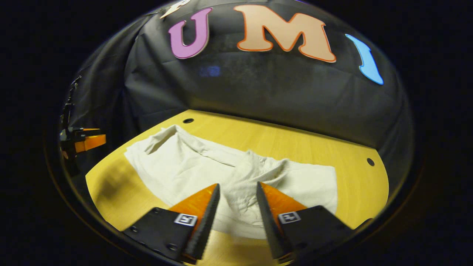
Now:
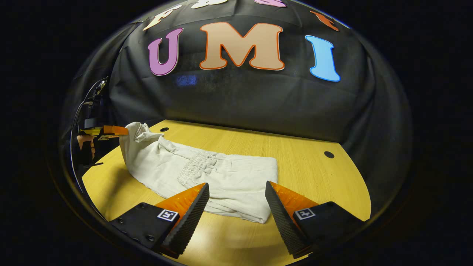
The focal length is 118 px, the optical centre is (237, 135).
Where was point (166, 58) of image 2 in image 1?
[192, 39]
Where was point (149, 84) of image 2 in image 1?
[171, 69]
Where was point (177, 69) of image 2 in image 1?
[207, 50]
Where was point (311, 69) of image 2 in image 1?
[360, 67]
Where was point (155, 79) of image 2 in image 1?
[178, 63]
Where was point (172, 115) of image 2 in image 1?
[199, 105]
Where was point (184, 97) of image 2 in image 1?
[215, 83]
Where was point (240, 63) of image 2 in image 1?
[289, 48]
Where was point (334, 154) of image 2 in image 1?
[374, 162]
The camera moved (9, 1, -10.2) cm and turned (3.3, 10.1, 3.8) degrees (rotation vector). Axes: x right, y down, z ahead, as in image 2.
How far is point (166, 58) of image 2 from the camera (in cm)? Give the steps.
Match in image 1: (192, 39)
Lens distortion: too large to triangulate
Depth by eye ≈ 40.3 cm
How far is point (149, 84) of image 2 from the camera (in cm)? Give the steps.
Match in image 1: (171, 69)
Lens distortion: too large to triangulate
Depth by eye ≈ 53.9 cm
